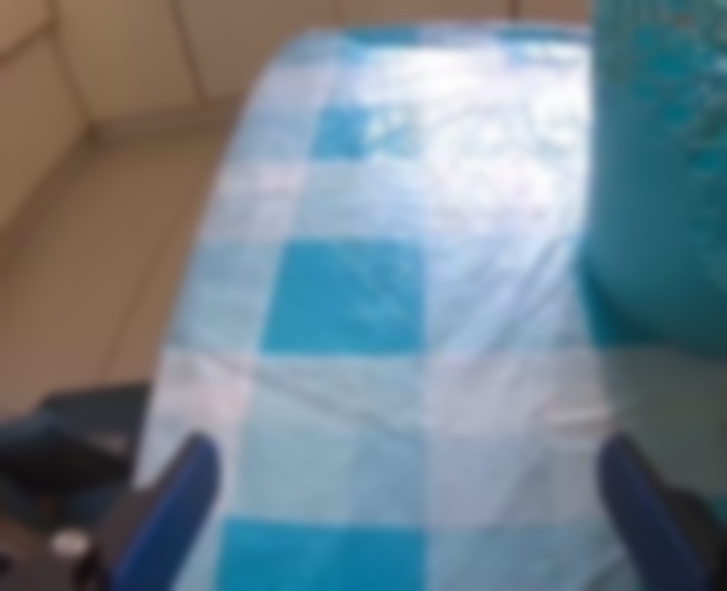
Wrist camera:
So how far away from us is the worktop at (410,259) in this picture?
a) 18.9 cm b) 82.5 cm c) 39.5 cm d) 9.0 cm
a) 18.9 cm
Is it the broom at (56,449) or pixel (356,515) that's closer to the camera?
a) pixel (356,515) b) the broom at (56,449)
a) pixel (356,515)
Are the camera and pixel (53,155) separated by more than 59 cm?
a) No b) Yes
b) Yes
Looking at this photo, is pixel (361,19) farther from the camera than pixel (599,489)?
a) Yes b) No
a) Yes
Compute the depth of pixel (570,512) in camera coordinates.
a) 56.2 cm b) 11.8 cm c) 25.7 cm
b) 11.8 cm
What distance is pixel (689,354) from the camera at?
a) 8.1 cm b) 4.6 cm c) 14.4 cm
c) 14.4 cm
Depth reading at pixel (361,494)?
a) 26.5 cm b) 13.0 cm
b) 13.0 cm
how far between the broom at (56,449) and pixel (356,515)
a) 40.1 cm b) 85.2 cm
a) 40.1 cm
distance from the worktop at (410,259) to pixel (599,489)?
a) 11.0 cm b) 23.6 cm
a) 11.0 cm
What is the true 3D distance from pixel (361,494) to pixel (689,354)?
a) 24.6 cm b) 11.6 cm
b) 11.6 cm
